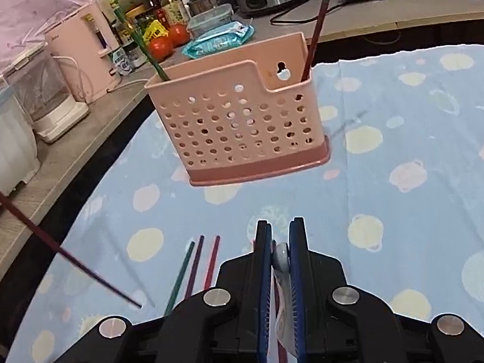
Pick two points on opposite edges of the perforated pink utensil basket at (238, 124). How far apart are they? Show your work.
True span ≈ 15.9 cm
Edge pixels: (222, 52), (253, 179)
Apparent span = √((253 − 222)² + (179 − 52)²) = 131 px
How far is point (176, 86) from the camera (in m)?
0.350
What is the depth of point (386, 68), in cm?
54.4
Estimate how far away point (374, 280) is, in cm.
25.6
